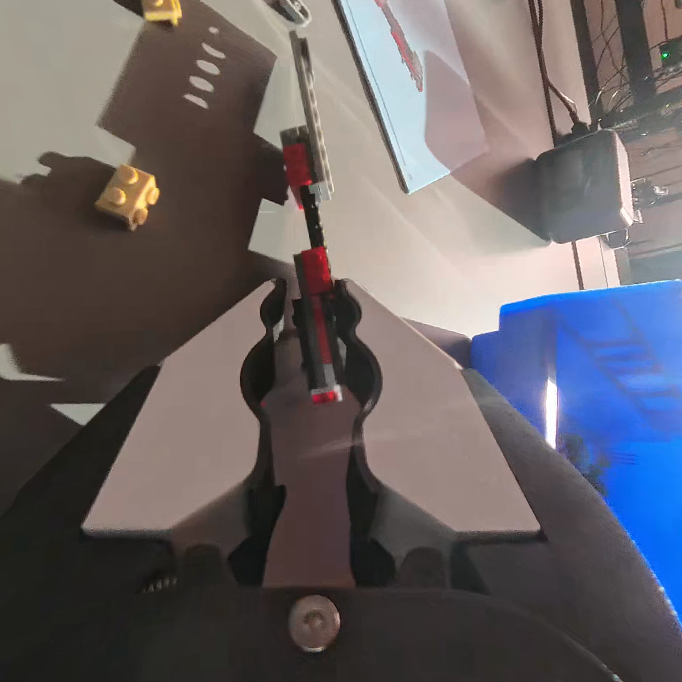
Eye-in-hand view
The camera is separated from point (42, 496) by 6.6 centimetres.
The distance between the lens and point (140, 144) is 12.7 centimetres.
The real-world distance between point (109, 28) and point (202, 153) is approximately 4.3 centimetres.
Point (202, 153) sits 14.3 centimetres from the camera.
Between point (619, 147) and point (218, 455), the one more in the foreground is point (218, 455).
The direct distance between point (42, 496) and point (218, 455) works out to 2.7 centimetres.
